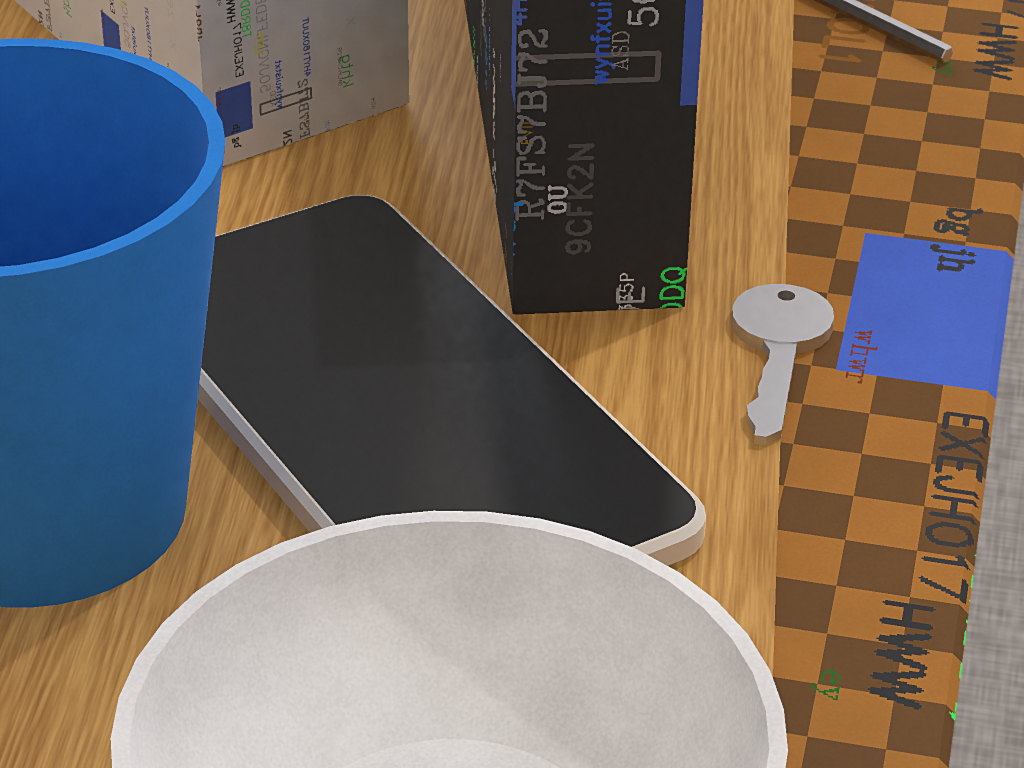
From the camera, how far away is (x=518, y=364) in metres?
0.553

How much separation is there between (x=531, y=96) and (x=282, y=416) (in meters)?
0.085

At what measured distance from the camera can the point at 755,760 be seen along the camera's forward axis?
16.88 inches

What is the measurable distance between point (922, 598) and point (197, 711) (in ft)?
0.483

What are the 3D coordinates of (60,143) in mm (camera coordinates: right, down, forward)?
(-89, -47, 514)

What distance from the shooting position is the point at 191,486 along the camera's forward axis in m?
0.532

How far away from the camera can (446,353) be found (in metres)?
0.556

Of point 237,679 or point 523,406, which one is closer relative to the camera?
point 237,679

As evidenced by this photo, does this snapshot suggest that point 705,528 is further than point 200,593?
Yes

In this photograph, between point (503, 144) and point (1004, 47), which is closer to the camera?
point (503, 144)

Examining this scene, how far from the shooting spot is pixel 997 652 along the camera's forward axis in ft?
5.086

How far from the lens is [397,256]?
58.5cm

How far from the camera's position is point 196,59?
2.006 ft

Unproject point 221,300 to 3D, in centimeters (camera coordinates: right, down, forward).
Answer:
(-6.4, -1.8, 57.1)

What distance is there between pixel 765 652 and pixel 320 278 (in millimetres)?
145

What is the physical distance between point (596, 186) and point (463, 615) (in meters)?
0.127

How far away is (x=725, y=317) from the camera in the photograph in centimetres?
58.2
